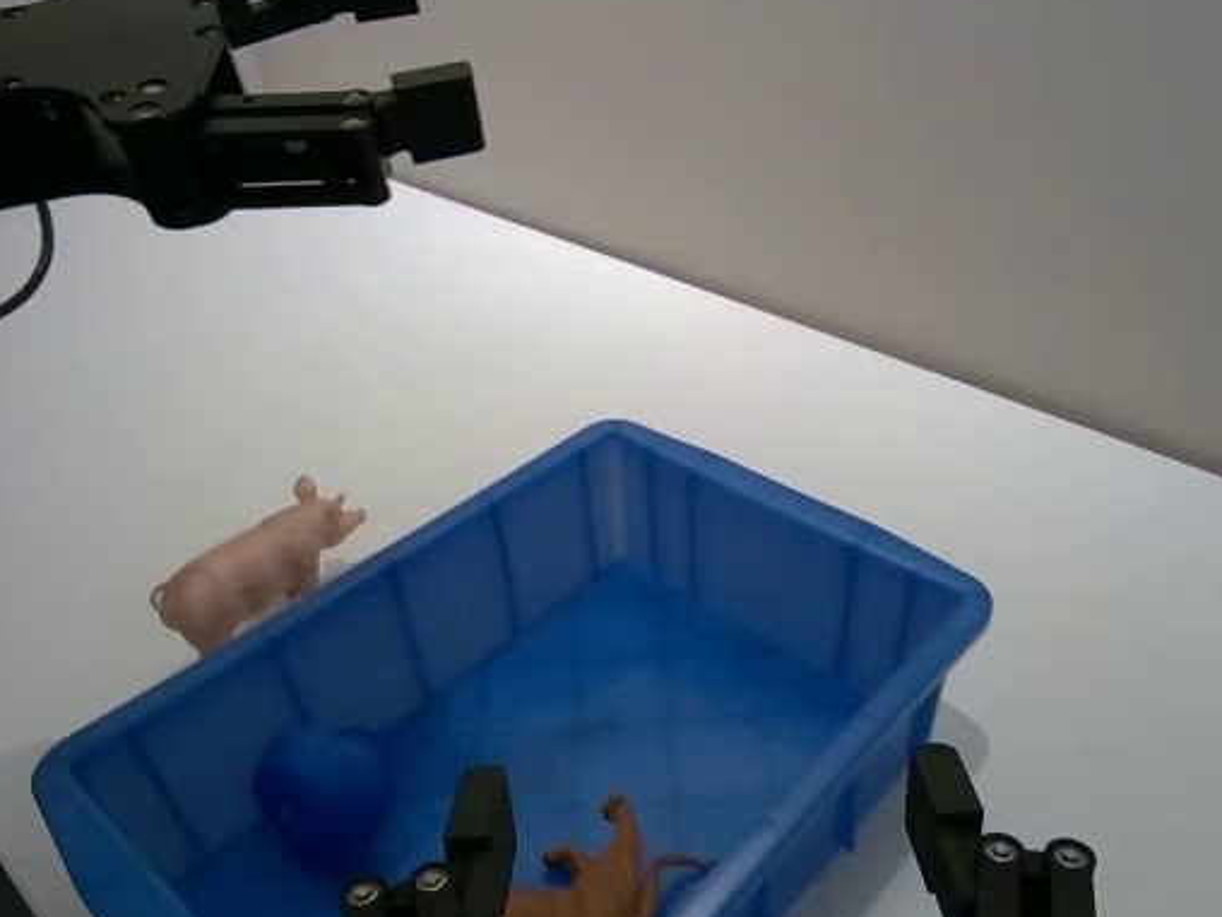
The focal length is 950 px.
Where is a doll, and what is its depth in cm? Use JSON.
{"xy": [256, 571], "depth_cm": 37.1}
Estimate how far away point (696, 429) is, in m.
0.524
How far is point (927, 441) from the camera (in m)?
0.511
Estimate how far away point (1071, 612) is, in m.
0.409
